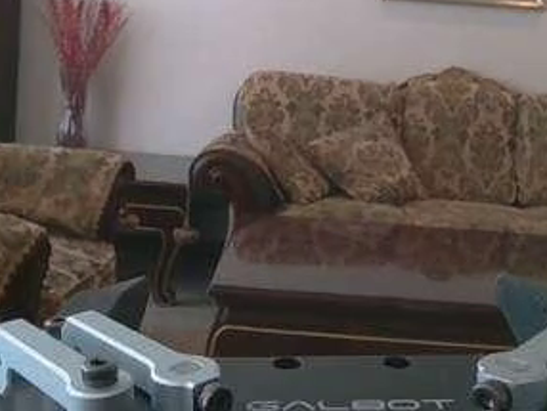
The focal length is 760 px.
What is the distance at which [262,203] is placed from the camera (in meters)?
2.874

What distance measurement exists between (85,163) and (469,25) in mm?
2112

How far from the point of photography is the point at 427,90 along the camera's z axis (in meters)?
3.429

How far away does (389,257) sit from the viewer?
204.1cm

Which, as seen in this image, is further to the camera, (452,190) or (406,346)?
(452,190)

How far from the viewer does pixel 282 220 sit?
8.093 ft

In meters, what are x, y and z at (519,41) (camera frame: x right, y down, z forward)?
(1.200, -0.800, 3.590)

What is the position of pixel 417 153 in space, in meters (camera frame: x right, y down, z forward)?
(0.652, -0.234, 3.389)

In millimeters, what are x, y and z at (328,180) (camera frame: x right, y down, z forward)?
(231, -107, 3173)

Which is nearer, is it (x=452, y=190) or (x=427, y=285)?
(x=427, y=285)

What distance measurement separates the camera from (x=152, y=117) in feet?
12.216

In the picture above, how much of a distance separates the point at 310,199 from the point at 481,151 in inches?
36.05

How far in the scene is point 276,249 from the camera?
81.07 inches

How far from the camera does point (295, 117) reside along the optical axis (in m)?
3.379

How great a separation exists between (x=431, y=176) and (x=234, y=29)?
3.891ft

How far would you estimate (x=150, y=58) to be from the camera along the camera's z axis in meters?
3.673

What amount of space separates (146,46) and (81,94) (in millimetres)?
397

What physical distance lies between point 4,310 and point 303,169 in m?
1.653

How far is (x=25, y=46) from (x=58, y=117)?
0.385 meters

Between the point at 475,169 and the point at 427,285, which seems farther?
the point at 475,169

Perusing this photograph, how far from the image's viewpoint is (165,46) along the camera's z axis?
3661mm
